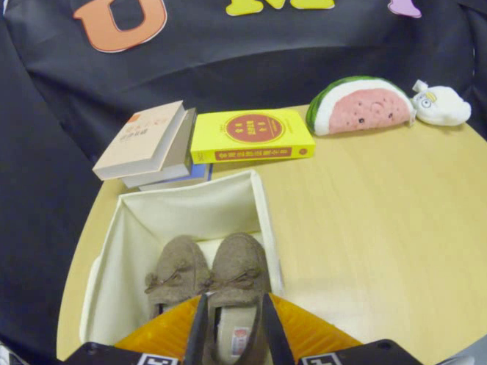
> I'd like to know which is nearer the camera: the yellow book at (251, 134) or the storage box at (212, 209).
storage box
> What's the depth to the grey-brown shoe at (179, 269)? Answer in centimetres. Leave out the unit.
29.3
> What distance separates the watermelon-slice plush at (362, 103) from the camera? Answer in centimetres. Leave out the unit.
46.5
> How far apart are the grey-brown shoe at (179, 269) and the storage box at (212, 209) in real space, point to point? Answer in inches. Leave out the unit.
4.1
